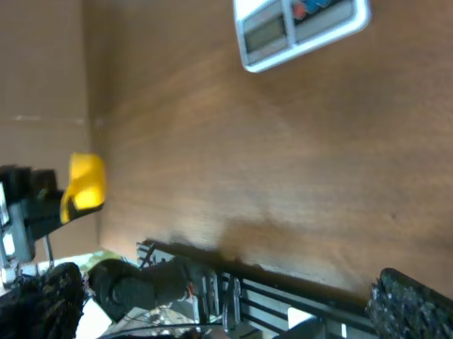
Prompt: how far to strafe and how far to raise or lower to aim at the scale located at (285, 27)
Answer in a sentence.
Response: In the plane normal to the approach direction, the tool must move to align with the scale by 5.5 centimetres right and 7.3 centimetres up.

